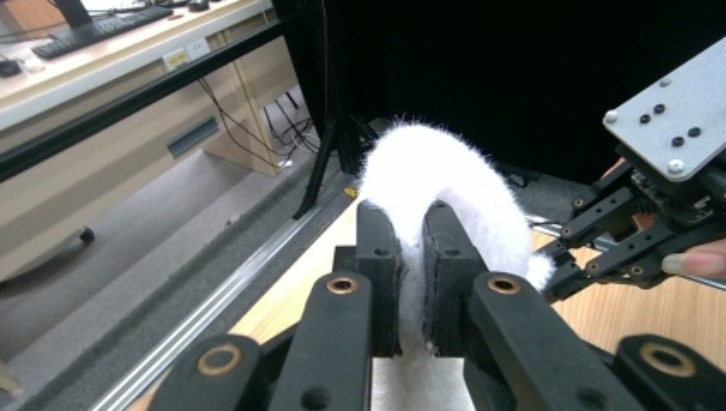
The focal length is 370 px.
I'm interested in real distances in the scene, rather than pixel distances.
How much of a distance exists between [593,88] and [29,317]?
2055 mm

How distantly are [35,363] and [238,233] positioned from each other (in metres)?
0.742

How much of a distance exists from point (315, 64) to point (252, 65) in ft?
1.098

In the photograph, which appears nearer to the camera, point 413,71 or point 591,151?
point 591,151

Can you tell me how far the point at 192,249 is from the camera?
1.450 meters

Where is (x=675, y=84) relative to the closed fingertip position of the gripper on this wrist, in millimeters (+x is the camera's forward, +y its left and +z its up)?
(64, -140, 64)

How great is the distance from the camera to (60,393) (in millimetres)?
1092

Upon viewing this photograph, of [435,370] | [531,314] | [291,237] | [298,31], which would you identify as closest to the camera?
[531,314]

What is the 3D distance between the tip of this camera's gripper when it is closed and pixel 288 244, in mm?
1323

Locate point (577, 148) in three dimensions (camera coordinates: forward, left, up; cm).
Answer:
(128.5, -75.5, 19.7)

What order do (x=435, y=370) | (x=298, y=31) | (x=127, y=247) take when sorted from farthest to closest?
(x=127, y=247)
(x=298, y=31)
(x=435, y=370)

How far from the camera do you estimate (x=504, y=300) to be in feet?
0.216

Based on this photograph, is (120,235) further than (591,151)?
Yes

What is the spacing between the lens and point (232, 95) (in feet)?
4.739

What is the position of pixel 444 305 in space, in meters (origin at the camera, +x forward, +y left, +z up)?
(0.081, -0.018, -0.022)

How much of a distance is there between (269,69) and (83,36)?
632 mm

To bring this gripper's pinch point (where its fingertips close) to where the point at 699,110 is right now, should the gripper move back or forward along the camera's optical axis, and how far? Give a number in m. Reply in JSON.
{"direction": "forward", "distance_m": 0.054}

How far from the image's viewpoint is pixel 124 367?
3.693ft

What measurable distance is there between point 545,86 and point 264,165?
3.887 feet

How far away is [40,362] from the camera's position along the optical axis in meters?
1.176

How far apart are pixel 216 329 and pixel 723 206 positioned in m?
1.244

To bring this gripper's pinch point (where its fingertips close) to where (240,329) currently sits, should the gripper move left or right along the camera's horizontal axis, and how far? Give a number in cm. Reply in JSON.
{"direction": "left", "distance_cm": 17.0}

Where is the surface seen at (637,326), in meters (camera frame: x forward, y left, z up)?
(0.414, -0.311, -0.137)

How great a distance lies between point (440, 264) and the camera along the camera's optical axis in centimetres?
7.8

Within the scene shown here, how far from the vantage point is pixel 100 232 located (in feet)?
5.289

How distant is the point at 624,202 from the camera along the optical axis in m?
0.230

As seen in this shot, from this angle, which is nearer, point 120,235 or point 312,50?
point 312,50
